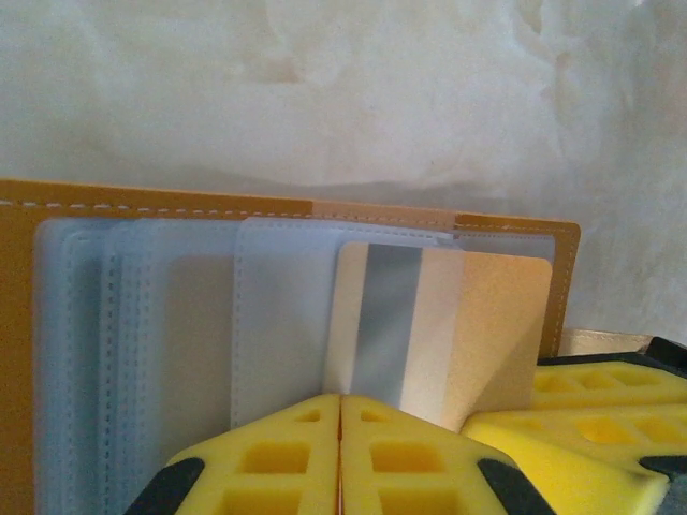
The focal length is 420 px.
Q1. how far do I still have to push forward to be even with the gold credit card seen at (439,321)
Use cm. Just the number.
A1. 1.1

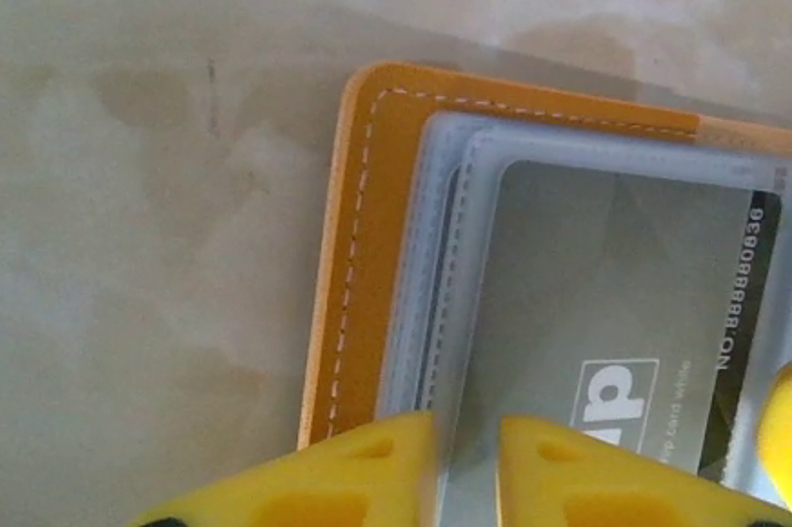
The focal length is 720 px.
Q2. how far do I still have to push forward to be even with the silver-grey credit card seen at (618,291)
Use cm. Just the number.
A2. 1.9

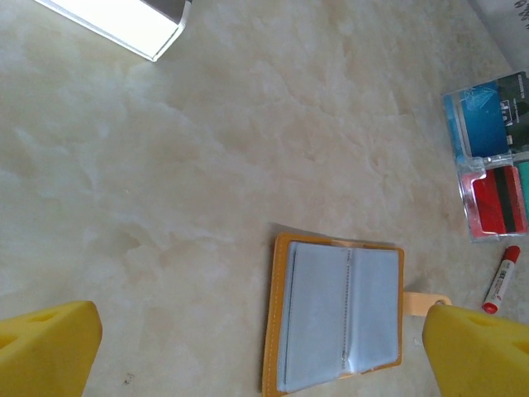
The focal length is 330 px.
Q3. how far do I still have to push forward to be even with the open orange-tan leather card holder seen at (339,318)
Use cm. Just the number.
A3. 10.9

